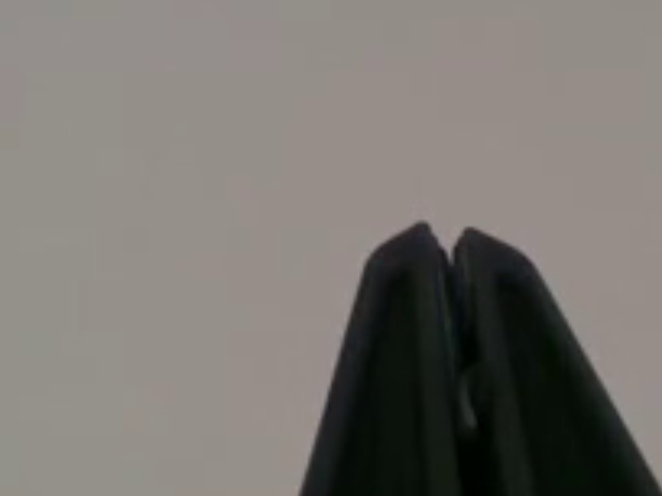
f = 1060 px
distance camera pixel x=452, y=141
=> 52.3 cm
Given pixel x=63, y=166 and pixel x=8, y=338, return the one farther from the camera.
=> Pixel x=63, y=166
I'd like to know which is nearer the camera: pixel x=459, y=147 or pixel x=1, y=439.
=> Pixel x=1, y=439
Find the depth of pixel x=647, y=150.
=> 51.4 cm
For this image, determine the depth of pixel x=228, y=98.
=> 55.0 cm
need distance pixel x=459, y=147 to pixel x=452, y=141
=> 0.6 cm
